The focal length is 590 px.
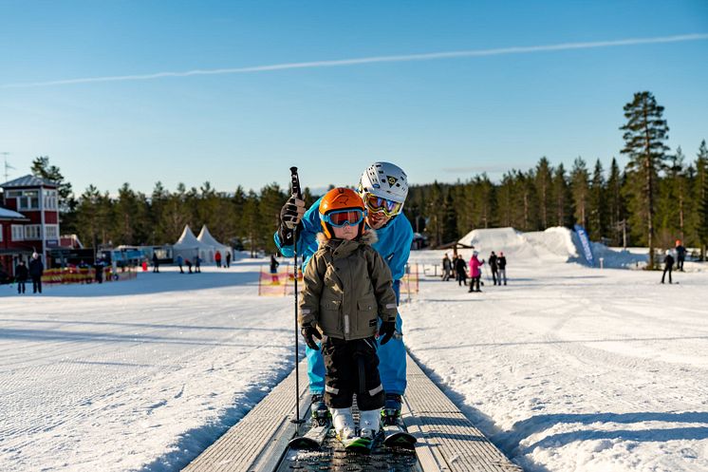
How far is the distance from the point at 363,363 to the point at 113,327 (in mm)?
11245

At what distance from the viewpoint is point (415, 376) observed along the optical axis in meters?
6.95

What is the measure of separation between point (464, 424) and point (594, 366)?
12.8 feet

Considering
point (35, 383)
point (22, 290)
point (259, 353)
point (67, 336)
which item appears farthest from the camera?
point (22, 290)

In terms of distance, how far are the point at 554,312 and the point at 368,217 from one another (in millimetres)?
12100

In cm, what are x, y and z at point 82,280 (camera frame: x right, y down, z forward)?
(-1704, 280, 3672)

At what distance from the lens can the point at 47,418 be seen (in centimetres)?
545

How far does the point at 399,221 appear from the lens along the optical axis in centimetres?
487

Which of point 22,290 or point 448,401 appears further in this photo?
point 22,290

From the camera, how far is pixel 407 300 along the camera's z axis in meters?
20.0

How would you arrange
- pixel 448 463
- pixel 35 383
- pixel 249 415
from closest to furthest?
pixel 448 463
pixel 249 415
pixel 35 383

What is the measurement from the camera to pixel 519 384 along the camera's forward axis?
6574 millimetres

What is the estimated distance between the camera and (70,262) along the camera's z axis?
48938 millimetres

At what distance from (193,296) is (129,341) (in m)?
12.1

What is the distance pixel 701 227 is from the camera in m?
66.5

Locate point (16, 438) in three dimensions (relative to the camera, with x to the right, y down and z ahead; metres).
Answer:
(-2.74, 1.64, 4.75)

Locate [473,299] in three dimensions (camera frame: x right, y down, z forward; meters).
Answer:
(4.16, 2.22, 20.45)

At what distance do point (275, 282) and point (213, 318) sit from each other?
1513 centimetres

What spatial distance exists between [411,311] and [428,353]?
7.35 m

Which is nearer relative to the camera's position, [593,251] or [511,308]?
[511,308]

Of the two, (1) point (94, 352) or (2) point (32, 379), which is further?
(1) point (94, 352)

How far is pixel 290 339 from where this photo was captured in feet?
36.4

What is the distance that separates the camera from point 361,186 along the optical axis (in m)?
4.84
